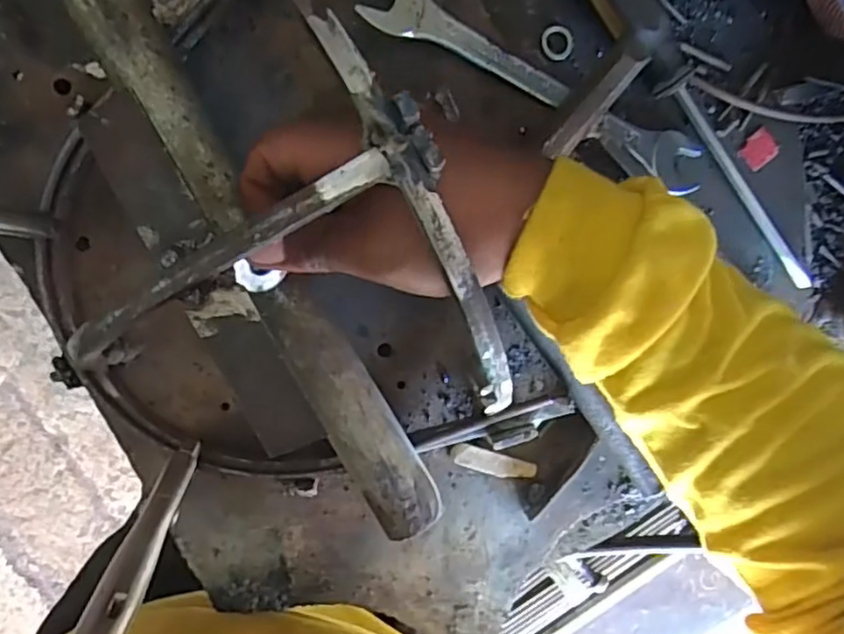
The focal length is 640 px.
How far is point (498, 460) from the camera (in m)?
0.343
